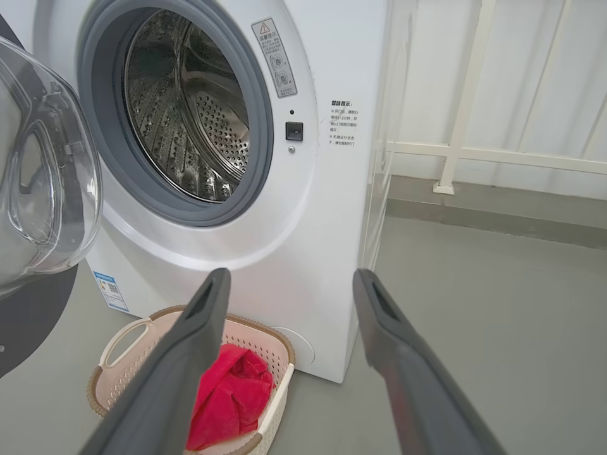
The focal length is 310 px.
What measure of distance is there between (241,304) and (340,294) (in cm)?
18.2

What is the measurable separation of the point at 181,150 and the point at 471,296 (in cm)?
76.7

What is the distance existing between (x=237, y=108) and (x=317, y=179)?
408mm

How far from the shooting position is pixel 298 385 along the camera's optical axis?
0.557 meters

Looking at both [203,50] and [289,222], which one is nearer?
[289,222]

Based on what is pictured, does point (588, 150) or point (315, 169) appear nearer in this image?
point (315, 169)

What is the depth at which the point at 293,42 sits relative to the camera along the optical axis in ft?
1.062

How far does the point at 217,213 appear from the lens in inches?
18.61

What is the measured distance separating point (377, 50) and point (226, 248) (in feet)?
1.150

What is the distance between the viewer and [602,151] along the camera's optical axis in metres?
1.002

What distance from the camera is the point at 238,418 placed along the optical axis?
17.30 inches

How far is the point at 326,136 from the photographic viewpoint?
34.7cm

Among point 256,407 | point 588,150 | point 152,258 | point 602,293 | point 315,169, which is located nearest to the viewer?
point 315,169

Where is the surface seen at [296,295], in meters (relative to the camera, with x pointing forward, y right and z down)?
(0.475, -0.013, 0.104)

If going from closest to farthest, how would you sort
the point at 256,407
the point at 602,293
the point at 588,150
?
1. the point at 256,407
2. the point at 602,293
3. the point at 588,150

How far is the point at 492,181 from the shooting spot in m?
1.176

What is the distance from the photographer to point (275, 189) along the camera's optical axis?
42.4 centimetres

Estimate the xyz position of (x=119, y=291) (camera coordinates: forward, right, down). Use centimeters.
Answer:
(65.4, -40.8, 14.3)

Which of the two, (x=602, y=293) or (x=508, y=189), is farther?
(x=508, y=189)

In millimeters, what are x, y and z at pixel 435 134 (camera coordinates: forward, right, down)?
(1100, 451, -321)

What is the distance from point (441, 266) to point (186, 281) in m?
0.673

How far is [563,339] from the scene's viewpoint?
66.6cm

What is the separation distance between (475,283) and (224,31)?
0.798m
